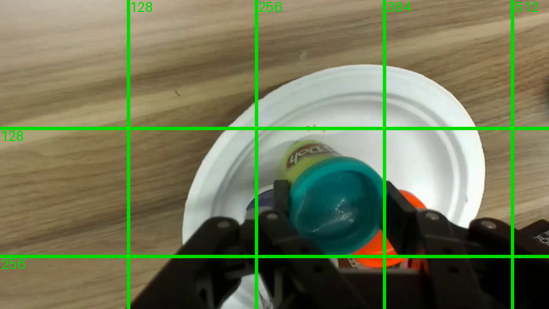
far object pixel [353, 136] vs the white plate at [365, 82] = pixel [353, 136]
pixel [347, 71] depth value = 0.175 m
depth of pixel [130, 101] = 0.175 m
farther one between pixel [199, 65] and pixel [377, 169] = pixel [377, 169]
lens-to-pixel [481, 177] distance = 0.228 m
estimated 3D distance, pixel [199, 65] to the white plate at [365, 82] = 0.094 m
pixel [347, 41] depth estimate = 0.186 m
